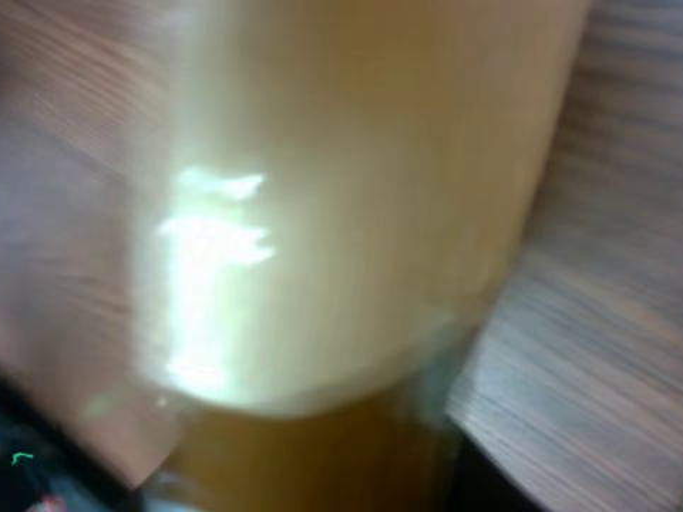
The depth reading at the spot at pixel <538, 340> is 7 inches.
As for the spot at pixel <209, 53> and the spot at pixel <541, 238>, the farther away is the spot at pixel <209, 53>.
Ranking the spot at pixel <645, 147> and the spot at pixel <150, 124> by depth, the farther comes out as the spot at pixel <150, 124>.
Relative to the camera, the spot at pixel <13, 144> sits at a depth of 13 inches.
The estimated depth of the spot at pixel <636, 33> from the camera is 5 inches.
